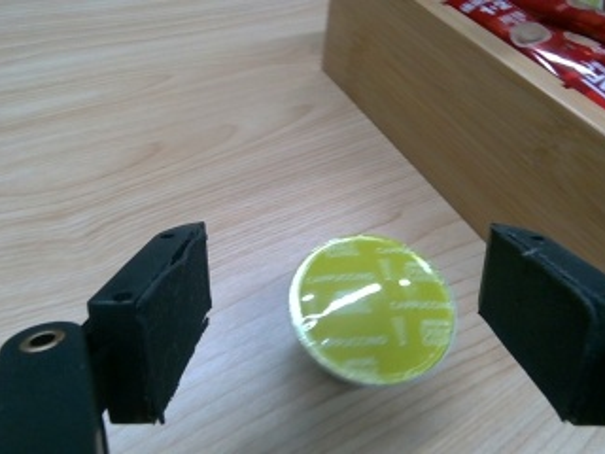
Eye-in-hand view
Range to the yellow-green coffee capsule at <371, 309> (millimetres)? 127
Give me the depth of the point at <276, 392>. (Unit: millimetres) 147
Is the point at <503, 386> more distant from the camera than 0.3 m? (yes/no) No
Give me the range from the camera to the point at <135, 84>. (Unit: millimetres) 252
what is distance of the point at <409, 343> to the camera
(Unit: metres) 0.122
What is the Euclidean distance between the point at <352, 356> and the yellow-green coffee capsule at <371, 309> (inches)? 0.7
